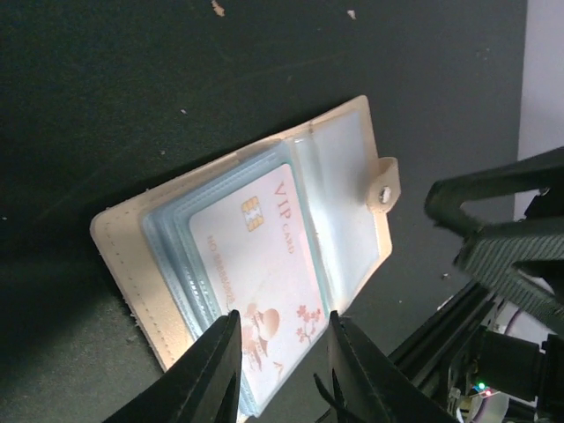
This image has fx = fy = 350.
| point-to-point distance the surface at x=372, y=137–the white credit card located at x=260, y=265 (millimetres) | 112 |
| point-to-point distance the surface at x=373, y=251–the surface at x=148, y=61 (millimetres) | 158 |
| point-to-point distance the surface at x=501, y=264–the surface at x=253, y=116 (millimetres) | 106 |
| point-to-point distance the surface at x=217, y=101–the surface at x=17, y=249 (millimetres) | 78 |
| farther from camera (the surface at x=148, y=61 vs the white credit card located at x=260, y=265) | white credit card located at x=260, y=265 |
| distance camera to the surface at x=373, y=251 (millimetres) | 210 |
